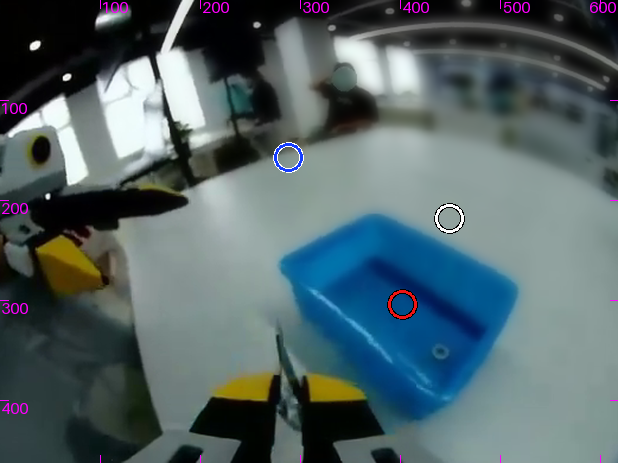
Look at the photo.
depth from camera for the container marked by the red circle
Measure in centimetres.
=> 21.5 centimeters
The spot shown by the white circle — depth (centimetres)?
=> 33.9 centimeters
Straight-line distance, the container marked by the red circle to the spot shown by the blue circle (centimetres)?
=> 65.1 centimeters
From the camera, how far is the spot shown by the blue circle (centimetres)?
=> 77.3 centimeters
